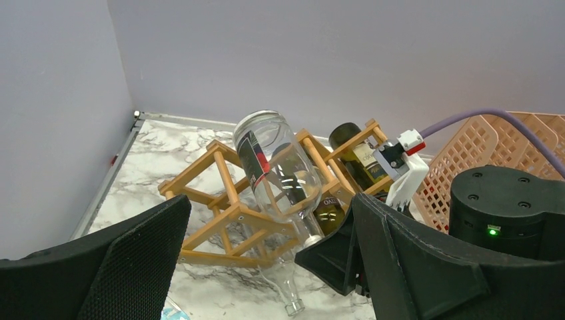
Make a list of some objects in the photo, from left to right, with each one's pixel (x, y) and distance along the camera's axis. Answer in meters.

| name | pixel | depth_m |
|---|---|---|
| dark wine bottle | [289, 169] | 0.381 |
| wooden wine rack | [314, 145] | 0.515 |

